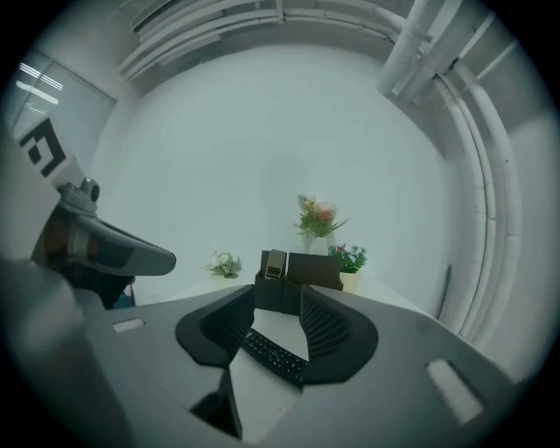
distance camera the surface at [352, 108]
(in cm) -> 58.7
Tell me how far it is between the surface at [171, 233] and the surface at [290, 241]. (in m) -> 0.726
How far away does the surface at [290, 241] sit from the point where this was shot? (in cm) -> 61.4
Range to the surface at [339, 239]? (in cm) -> 59.3
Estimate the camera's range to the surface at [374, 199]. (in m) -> 0.576
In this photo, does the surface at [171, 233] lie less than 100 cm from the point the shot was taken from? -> yep
